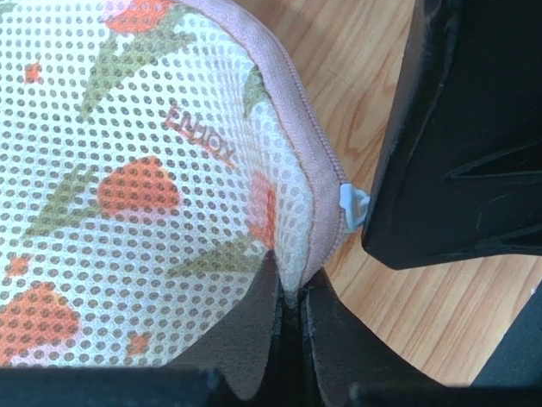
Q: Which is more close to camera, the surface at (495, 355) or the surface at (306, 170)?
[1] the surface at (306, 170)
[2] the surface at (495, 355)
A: 1
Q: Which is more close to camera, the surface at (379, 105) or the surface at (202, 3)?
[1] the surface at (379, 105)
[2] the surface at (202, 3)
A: 2
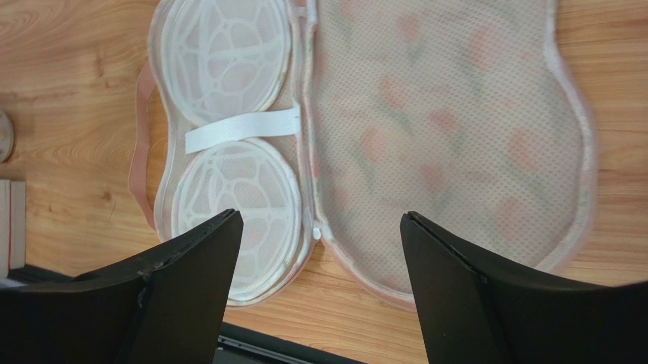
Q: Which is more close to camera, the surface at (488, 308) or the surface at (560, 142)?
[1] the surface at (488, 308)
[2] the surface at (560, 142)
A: 1
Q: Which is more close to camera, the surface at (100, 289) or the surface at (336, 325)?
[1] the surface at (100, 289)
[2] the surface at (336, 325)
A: 1
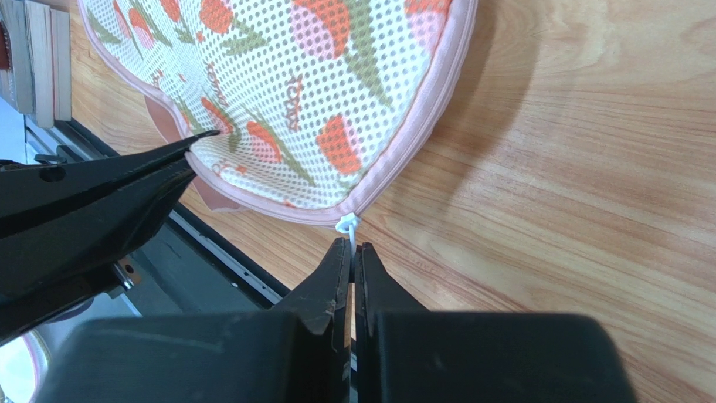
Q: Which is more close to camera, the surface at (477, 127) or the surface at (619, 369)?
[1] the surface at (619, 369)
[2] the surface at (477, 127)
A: 1
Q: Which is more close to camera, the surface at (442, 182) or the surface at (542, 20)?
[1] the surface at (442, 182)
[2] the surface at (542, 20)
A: 2
